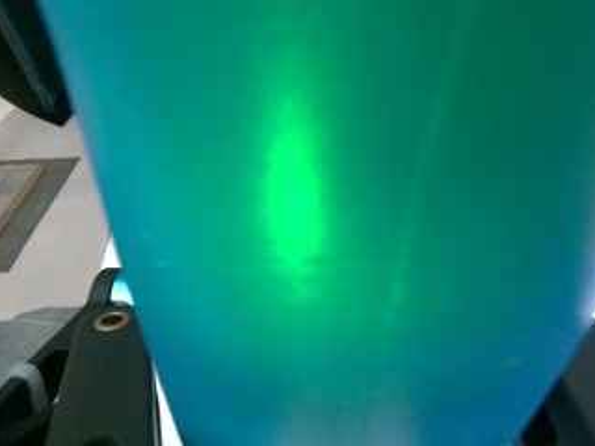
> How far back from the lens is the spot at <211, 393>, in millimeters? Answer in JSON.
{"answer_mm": 64}
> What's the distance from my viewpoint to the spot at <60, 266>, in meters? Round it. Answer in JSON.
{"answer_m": 1.09}
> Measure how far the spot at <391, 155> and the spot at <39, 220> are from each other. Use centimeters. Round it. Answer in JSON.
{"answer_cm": 146}
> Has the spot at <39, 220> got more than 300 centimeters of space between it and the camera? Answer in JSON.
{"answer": false}
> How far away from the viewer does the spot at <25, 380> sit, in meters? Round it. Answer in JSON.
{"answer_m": 0.07}
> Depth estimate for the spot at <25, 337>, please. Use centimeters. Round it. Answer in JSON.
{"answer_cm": 30}
